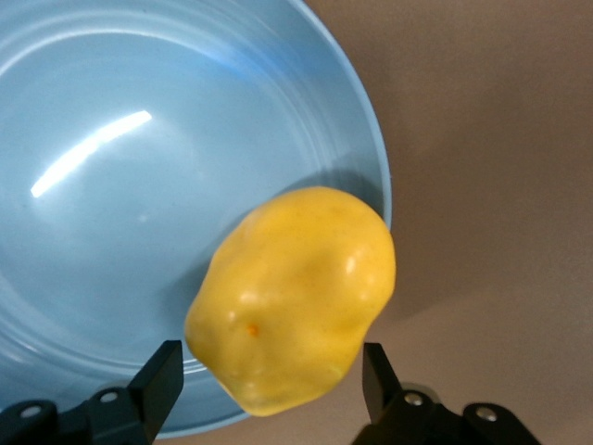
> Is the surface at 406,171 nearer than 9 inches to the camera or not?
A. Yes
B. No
A.
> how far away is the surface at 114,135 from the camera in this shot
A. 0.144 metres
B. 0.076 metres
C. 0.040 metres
A.
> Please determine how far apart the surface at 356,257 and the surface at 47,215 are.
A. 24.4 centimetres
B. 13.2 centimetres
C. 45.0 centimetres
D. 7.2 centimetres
B.
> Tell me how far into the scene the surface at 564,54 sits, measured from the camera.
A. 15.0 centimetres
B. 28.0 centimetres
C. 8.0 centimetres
A.
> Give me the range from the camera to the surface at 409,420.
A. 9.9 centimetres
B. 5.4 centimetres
A.
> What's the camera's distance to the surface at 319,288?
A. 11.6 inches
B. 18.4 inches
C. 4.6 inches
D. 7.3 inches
C.
